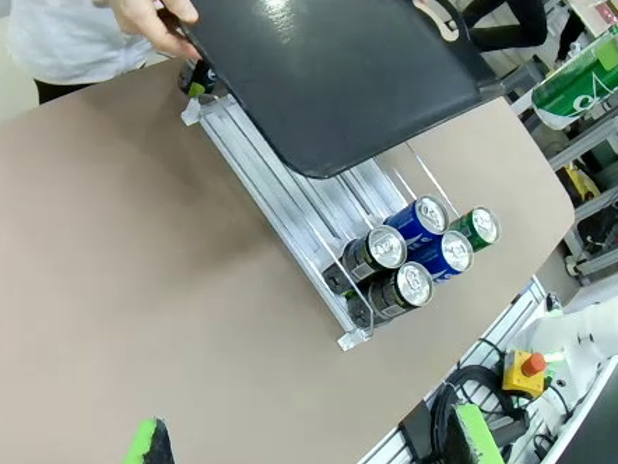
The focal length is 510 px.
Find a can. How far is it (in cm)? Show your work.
Pixel: (375, 253)
Edges: (354, 240), (371, 274)
Span in pixels = sqrt((371 - 354)**2 + (274 - 240)**2) = 38 px
Real span ~ 4.4 cm
Distance from the camera = focal length * real span / span in pixels = 510 * 4.4 / 38 = 59.1 cm
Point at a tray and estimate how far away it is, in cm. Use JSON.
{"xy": [313, 31], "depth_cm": 52.7}
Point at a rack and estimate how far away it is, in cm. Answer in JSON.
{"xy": [316, 215], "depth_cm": 67.6}
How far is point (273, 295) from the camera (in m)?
0.624
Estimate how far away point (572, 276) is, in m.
2.300
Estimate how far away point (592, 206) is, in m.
2.072
